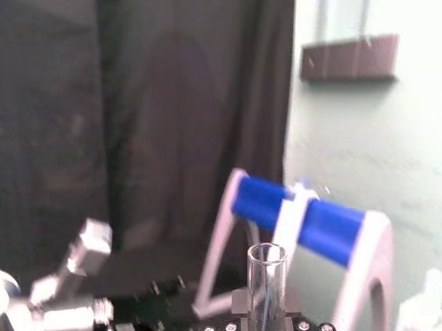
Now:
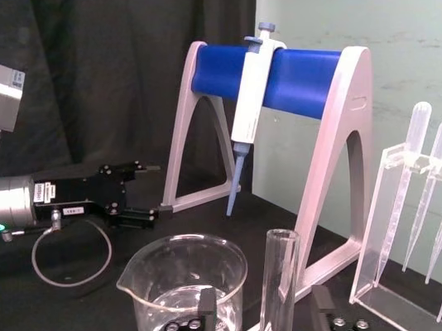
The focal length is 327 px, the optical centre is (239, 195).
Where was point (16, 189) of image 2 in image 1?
[80, 307]
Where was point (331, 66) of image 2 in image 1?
[357, 226]
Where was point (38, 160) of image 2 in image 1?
hidden
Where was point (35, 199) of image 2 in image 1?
[96, 319]
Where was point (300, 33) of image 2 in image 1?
[326, 148]
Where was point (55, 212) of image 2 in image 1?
[109, 328]
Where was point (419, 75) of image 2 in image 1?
[435, 200]
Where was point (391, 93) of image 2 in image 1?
[410, 211]
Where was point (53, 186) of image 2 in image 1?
[112, 306]
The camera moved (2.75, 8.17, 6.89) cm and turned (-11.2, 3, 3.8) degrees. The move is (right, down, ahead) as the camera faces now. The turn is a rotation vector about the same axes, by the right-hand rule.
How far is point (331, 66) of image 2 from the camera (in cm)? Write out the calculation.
Match in image 1: (357, 226)
Lens distortion: small
Without the rotation = (357, 226) rotated by (11.2, -3, -3.8) degrees = (338, 155)
Disparity in y = 155 − 66 = 89 px
Pixels from centre = 155 − 195 = -40 px
Depth = (focal length × move down − pixels from centre × move ahead) / disparity = (327 × 8.17 − (-40) × 6.89) / 89 = (2671.59 − (-275.6)) / 89 = 2947.19 / 89 = 33.1 cm
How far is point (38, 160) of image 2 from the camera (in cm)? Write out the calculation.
Match in image 1: hidden, so can't triangulate
Estimated depth ≈ 71.1 cm
